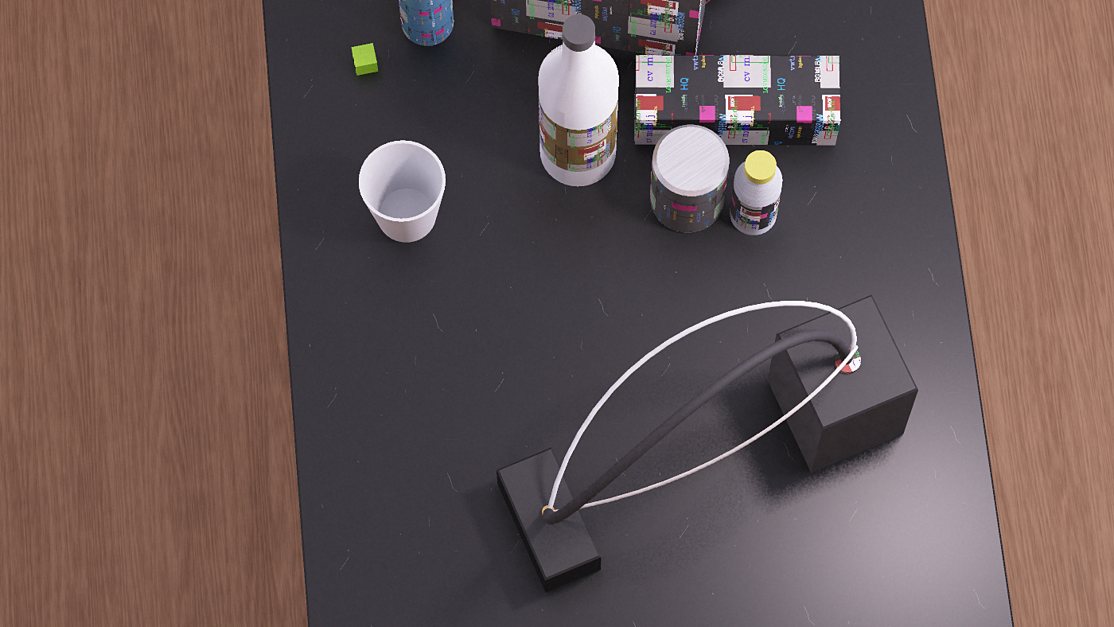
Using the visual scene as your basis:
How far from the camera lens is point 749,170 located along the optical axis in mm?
3103

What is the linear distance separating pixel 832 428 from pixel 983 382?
2.863 ft

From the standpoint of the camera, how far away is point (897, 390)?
3016 mm

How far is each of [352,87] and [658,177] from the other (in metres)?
0.35

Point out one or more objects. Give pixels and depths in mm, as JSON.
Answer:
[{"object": "bottle", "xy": [756, 193], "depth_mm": 3126}, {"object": "can", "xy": [689, 178], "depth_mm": 3124}]

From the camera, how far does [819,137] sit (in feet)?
10.60

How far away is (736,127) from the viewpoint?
320.9 cm

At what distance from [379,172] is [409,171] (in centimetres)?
3.3

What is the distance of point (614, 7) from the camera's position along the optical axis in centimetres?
319.0

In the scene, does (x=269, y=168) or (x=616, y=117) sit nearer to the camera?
(x=616, y=117)

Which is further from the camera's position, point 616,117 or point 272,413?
point 272,413

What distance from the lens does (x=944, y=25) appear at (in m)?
4.00

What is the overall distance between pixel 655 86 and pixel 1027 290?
853 millimetres

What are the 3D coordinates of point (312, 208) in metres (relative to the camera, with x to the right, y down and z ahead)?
(-0.243, -0.105, 3.233)

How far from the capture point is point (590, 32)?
2965 millimetres

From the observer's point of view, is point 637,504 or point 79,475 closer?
point 637,504

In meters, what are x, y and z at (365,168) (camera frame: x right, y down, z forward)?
(-0.185, -0.141, 3.150)

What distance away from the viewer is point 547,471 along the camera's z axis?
3.09m
